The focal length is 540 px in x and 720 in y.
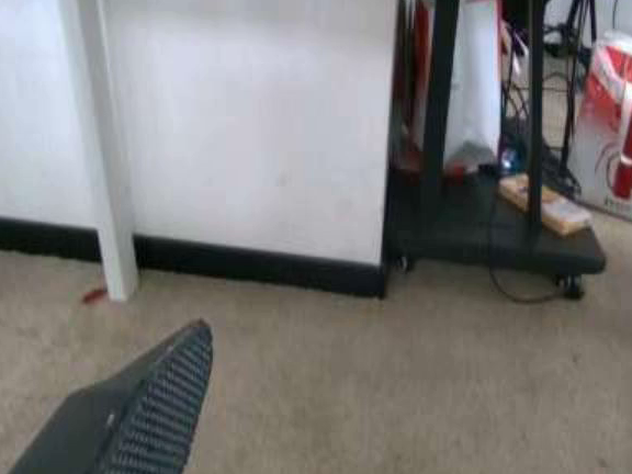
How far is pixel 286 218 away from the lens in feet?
2.963

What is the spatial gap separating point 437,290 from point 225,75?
1.479 ft

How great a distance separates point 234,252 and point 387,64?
353mm

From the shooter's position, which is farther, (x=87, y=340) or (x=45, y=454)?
(x=87, y=340)

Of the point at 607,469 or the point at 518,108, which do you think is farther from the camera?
the point at 518,108

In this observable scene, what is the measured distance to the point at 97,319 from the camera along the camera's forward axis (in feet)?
2.839

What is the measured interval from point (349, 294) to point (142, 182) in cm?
37.1

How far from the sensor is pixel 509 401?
733mm

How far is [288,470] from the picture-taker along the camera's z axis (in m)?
0.646

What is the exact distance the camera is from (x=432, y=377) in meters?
0.769

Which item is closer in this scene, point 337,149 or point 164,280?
point 337,149

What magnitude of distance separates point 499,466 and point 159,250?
0.618 metres

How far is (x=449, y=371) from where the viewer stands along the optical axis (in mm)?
782

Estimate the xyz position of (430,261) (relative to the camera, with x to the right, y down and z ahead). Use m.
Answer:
(0.229, 0.038, 1.022)

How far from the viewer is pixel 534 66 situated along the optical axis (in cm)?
89.3

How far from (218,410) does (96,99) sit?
0.369 metres

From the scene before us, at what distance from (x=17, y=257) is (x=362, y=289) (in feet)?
1.975

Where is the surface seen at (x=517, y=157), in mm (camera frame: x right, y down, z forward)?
(472, -137, 1196)

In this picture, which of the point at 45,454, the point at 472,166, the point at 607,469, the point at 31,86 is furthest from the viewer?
the point at 472,166

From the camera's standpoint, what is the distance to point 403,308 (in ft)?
2.949

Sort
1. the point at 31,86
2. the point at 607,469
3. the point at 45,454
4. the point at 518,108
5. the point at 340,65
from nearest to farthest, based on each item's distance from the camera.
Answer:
the point at 45,454 → the point at 607,469 → the point at 340,65 → the point at 31,86 → the point at 518,108

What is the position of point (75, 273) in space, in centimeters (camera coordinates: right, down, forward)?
(-40.0, 4.9, 95.7)

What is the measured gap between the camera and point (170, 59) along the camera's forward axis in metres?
0.845
